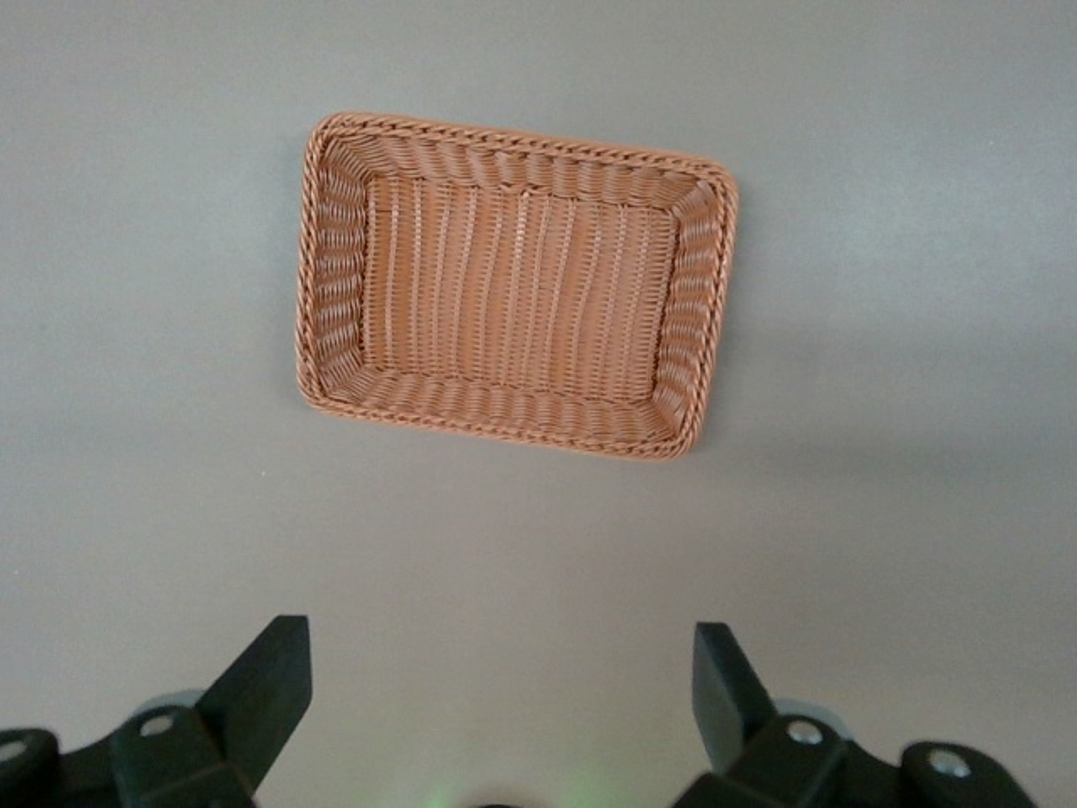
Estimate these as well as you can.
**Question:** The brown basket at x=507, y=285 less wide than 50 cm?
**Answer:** Yes

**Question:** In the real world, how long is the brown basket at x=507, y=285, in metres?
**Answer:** 0.337 m

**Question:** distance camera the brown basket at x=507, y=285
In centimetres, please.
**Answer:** 57.1 cm

